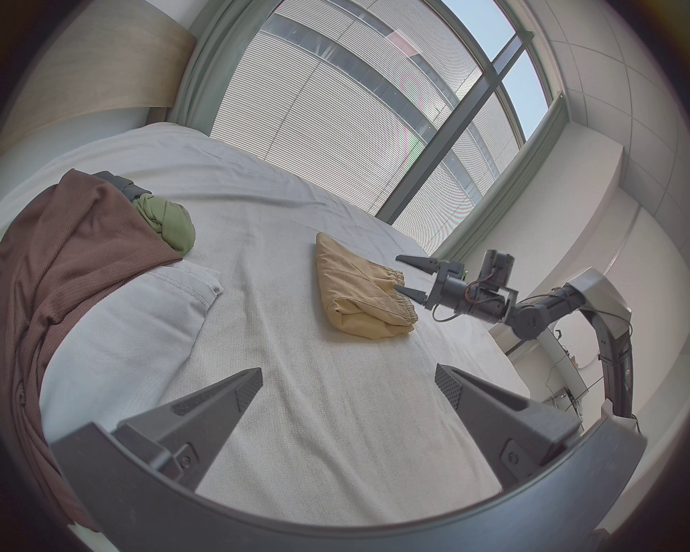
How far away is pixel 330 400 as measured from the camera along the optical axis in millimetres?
209

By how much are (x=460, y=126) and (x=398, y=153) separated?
53.0cm

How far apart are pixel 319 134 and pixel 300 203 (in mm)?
681

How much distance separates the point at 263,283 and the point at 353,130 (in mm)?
1173

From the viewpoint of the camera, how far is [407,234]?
5.229 ft

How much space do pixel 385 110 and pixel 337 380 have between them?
1.42 m

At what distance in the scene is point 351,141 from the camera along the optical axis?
1027 mm

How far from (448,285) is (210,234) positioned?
447 mm

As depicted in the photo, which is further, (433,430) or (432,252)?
(432,252)

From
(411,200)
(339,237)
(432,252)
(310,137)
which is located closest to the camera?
(339,237)

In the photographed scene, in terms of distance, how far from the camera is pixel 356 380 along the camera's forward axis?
25.3 cm

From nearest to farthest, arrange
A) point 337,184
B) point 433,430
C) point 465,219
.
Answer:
point 433,430 → point 337,184 → point 465,219

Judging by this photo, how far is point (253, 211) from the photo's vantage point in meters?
0.41

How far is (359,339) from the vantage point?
1.049 ft

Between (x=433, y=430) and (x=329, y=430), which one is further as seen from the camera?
(x=433, y=430)

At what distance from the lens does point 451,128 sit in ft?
3.35

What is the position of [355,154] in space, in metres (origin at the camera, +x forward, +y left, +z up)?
(1.092, -0.075, 0.807)

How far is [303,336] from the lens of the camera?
0.26 metres

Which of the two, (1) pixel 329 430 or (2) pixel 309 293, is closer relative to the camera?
(1) pixel 329 430

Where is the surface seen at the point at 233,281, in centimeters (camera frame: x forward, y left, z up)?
(25.4, 16.4, -0.7)

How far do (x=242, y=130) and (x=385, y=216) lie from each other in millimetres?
1147

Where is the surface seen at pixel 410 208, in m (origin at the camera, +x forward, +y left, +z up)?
(1.429, -0.544, 0.556)

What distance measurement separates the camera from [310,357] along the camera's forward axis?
24.1 centimetres
